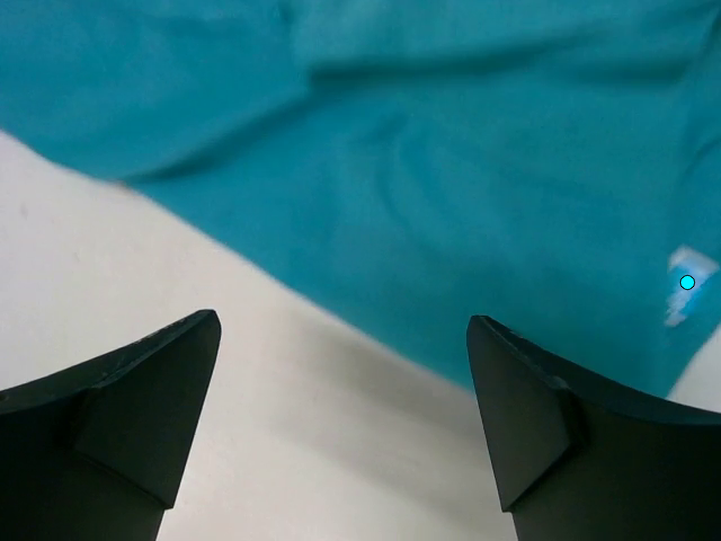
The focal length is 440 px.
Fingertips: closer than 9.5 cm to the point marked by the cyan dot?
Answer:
no
